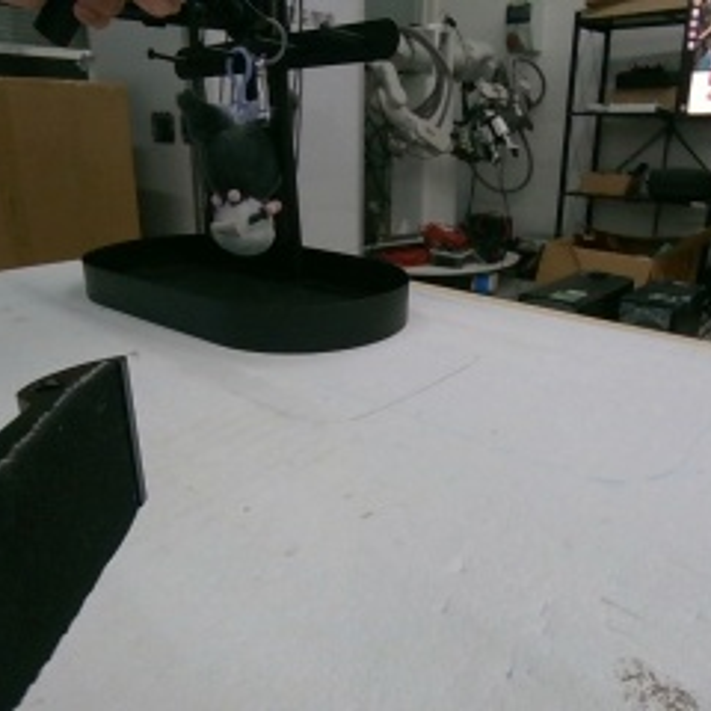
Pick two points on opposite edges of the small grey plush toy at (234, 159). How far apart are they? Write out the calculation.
Real span ≈ 11.3 cm
Edge pixels: (222, 107), (258, 254)
Apparent span = √((258 - 222)² + (254 - 107)²) = 151 px
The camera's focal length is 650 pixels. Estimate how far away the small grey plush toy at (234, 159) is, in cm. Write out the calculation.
Depth = focal length × real span / apparent span = 650 × 11.3 / 151 = 48.6 cm
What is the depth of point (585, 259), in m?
2.58
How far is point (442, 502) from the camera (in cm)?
24.2
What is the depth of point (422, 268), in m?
3.06
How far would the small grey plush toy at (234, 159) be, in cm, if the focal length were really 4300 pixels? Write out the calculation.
Depth = focal length × real span / apparent span = 4300 × 11.3 / 151 = 321.8 cm
